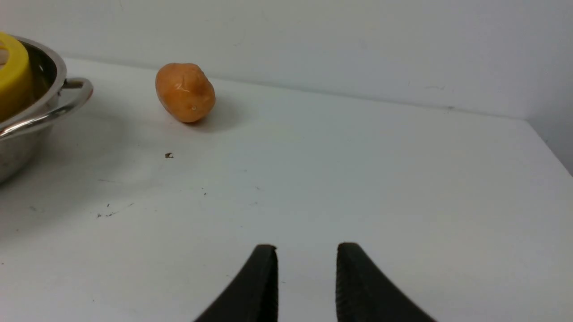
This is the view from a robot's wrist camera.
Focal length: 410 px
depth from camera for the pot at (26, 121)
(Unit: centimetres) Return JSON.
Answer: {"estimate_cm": 30.5}
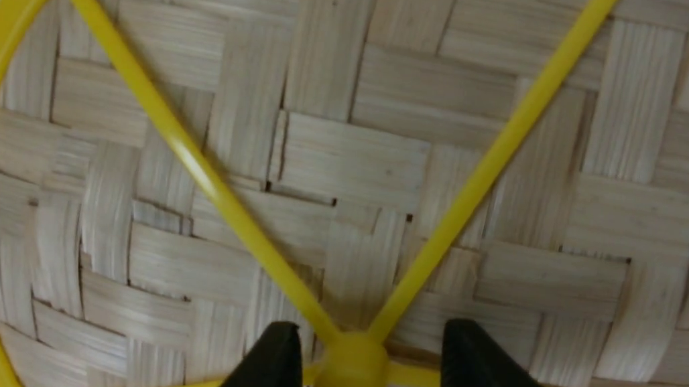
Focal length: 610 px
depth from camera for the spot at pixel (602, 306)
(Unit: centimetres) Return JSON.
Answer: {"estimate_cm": 12.5}
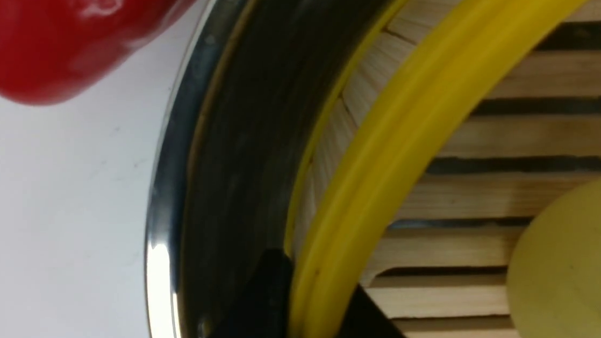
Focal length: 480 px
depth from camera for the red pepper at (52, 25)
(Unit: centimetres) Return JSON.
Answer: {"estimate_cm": 11.6}
